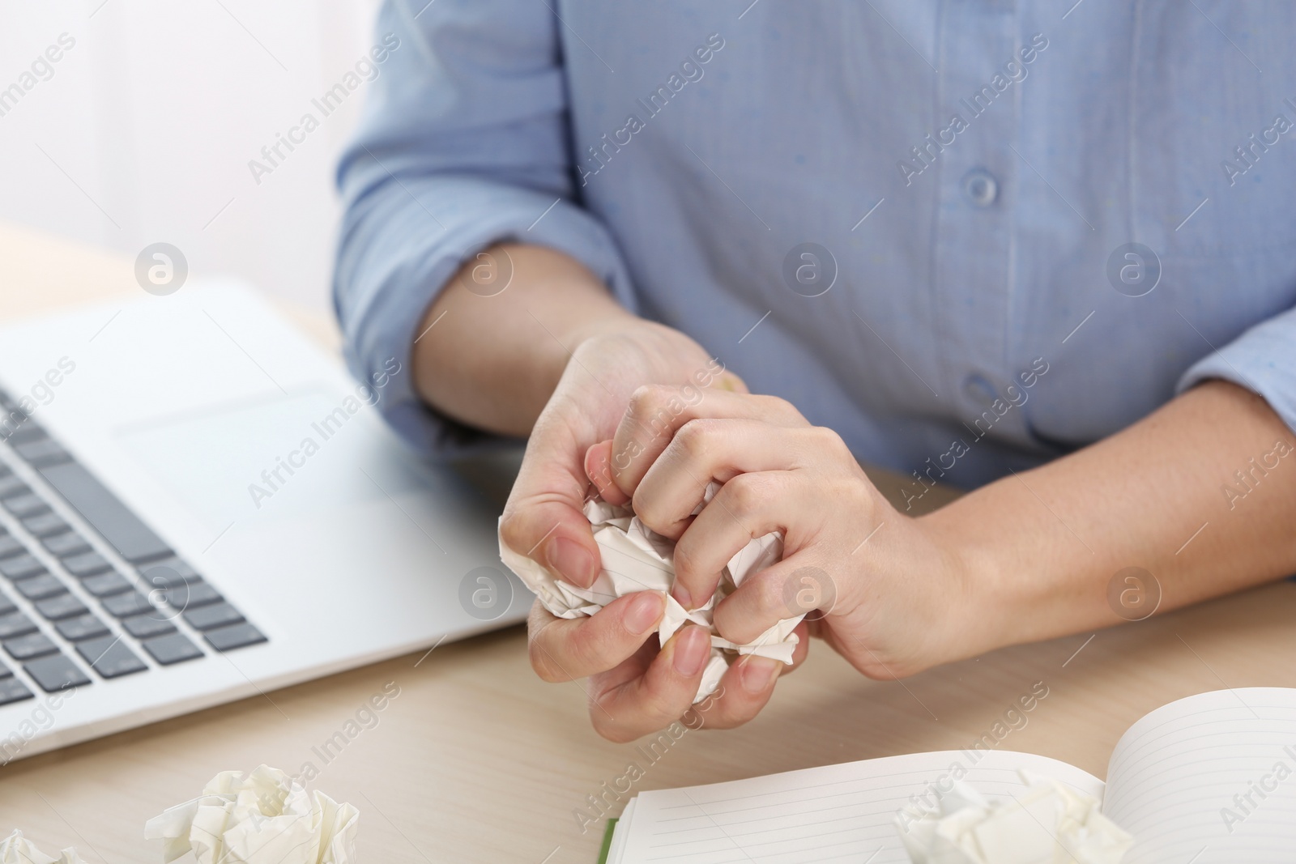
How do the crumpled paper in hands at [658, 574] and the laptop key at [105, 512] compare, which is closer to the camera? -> The crumpled paper in hands is closest.
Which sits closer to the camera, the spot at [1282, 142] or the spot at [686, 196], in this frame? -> The spot at [1282, 142] is closer to the camera.
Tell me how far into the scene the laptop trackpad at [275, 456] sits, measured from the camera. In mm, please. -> Somewhere near 645 mm.
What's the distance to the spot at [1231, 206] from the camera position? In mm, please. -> I'd say 570 mm.
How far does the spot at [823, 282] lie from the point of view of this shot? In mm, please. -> Roughly 641 mm from the viewpoint.
